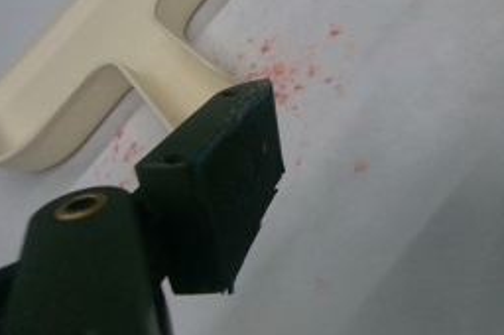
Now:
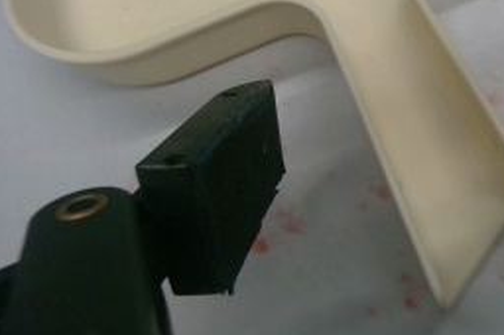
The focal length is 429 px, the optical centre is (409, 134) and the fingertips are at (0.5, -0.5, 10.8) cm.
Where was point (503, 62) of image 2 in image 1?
[252, 54]
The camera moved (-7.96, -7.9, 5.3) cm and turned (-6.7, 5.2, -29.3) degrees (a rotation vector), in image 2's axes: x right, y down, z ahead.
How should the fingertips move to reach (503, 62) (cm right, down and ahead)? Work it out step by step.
Match in image 1: (252, 54)
Lens distortion: small
Without the rotation = (252, 54) rotated by (6.7, -5.2, 29.3) degrees = (278, -84)
Parallax in x = 278 - 503 = -225 px
Pixels from centre = 278 - 409 = -131 px
Depth = (focal length * move right - pixels from centre * move ahead) / parallax = (429 * (-7.96) - (-131) * 5.3) / (-225) = (-3414.84 - (-694.3)) / (-225) = -2720.54 / (-225) = 12.1 cm
Right of the camera = (x - centre x) * depth / focal length = (503 - 409) * 12.1 / 429 = 2.7 cm
Down from the camera = (y - centre y) * depth / focal length = (62 - 134) * 12.1 / 429 = -2.0 cm
Offset = (right, down, depth) - fingertips = (2.7, -2.0, 12.1) - (0.5, -0.5, 10.8) = (2.2, -1.5, 1.3) cm
Between the fingers? no
